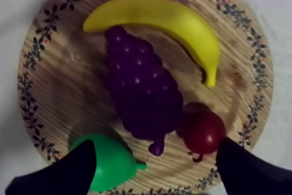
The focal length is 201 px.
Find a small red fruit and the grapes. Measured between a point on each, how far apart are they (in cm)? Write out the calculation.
Small red fruit: at (202, 129), depth ≈ 20.5 cm
Grapes: at (142, 93), depth ≈ 18.1 cm
Difference in the image plane ≈ 7.3 cm
Depth difference = 20.5 − 18.1 = 2.4 cm
Straight-line distance = √(difference in the image plane² + depth difference²) = √(7.3² + 2.4²) = 7.7 cm
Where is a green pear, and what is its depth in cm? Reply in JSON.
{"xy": [110, 161], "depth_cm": 19.1}
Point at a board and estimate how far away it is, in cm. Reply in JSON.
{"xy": [77, 77], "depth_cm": 21.9}
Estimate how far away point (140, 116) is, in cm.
18.4
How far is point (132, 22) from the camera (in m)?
0.179
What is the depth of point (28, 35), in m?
0.192
